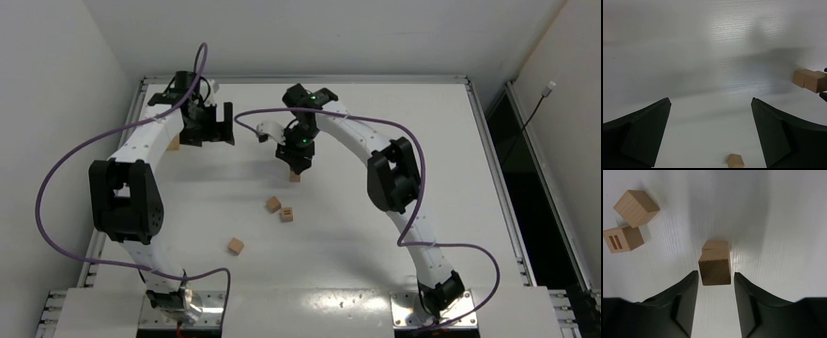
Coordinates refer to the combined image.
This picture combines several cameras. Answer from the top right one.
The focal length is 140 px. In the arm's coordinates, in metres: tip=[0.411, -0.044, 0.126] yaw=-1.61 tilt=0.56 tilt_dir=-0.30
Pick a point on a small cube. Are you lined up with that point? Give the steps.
Small cube: at (736, 161)
Going straight down, the gripper lands at: (702, 74)
Error right in the picture ≈ 0.075 m
Error up in the picture ≈ -0.223 m
Picture right, in the arm's axes = (cos(yaw), sin(yaw)) = (cos(-1.61), sin(-1.61)) = (-0.039, -0.999)
Picture up, in the arm's axes = (-sin(yaw), cos(yaw)) = (0.999, -0.039)
Move = error right × picture right + error up × picture up = 0.075 × (-0.039, -0.999) + (-0.223) × (0.999, -0.039) = (-0.226, -0.066) m
Goal = tip + move = (0.411, -0.044) + (-0.226, -0.066) = (0.185, -0.110) m
Length of the move = √((-0.226)² + (-0.066)²) = 0.235 m
Lined up (within 0.02 m)? 0.235 ≥ 0.02, so no
